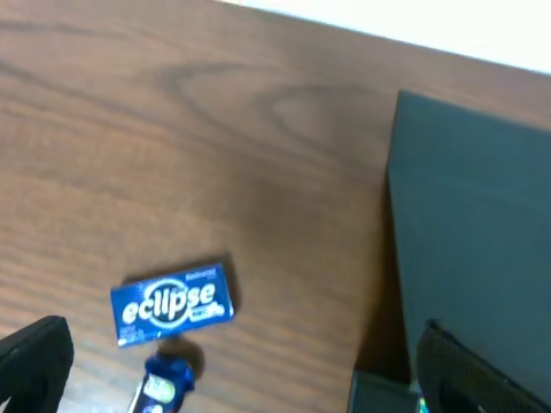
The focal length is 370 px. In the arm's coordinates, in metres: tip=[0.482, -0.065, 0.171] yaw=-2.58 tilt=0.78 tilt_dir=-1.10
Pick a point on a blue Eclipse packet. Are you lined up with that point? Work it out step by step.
Blue Eclipse packet: pixel (172, 304)
Spot straight below the gripper: (215, 332)
Gap right in the picture ≈ -0.030 m
Gap up in the picture ≈ 0.018 m
Picture right, in the arm's axes = (cos(yaw), sin(yaw)) = (cos(-2.58), sin(-2.58)) = (-0.846, -0.533)
Picture up, in the arm's axes = (-sin(yaw), cos(yaw)) = (0.533, -0.846)
Move = gap right * picture right + gap up * picture up = -0.030 * (-0.846, -0.533) + 0.018 * (0.533, -0.846) = (0.035, 0.001) m
Goal = tip + move = (0.482, -0.065) + (0.035, 0.001) = (0.517, -0.064) m
Length of the move = sqrt(0.035^2 + 0.001^2) = 0.035 m
Lined up (within 0.02 m)? 0.035 >= 0.02, so no
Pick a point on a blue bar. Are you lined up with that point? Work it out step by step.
Blue bar: pixel (163, 384)
Spot straight below the gripper: (215, 332)
Gap right in the picture ≈ -0.033 m
Gap up in the picture ≈ -0.031 m
Picture right, in the arm's axes = (cos(yaw), sin(yaw)) = (cos(-2.58), sin(-2.58)) = (-0.846, -0.533)
Picture up, in the arm's axes = (-sin(yaw), cos(yaw)) = (0.533, -0.846)
Move = gap right * picture right + gap up * picture up = -0.033 * (-0.846, -0.533) + (-0.031) * (0.533, -0.846) = (0.011, 0.044) m
Goal = tip + move = (0.482, -0.065) + (0.011, 0.044) = (0.493, -0.021) m
Length of the move = sqrt(0.011^2 + 0.044^2) = 0.045 m
Lined up (within 0.02 m)? 0.045 >= 0.02, so no
